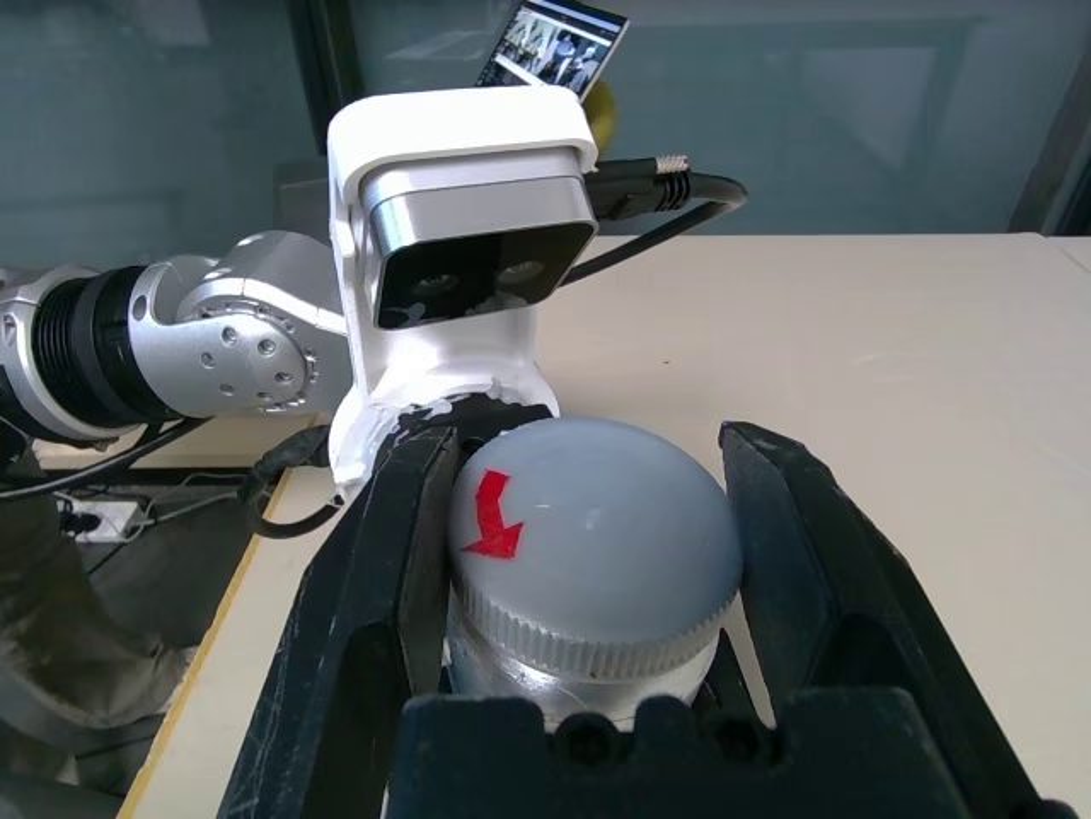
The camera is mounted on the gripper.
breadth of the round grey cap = 46 mm
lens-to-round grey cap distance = 103 mm
